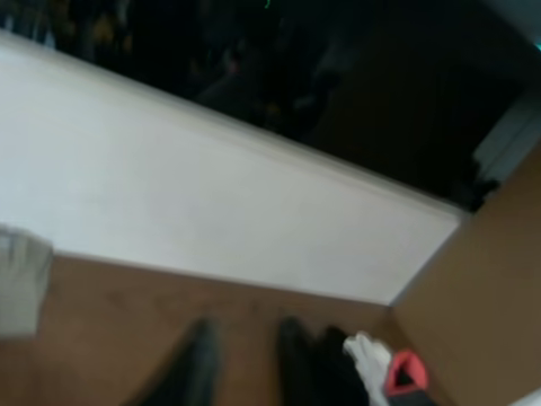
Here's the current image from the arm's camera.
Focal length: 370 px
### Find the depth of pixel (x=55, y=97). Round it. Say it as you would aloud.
Fifty-eight centimetres.

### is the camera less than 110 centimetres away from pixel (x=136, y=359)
Yes.

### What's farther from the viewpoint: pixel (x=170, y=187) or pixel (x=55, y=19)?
Pixel (x=170, y=187).

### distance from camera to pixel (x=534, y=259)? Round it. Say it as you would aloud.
Ninety-one centimetres.

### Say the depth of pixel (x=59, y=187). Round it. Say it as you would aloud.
Sixty-six centimetres.

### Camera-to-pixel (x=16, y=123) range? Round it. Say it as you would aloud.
Fifty-eight centimetres.

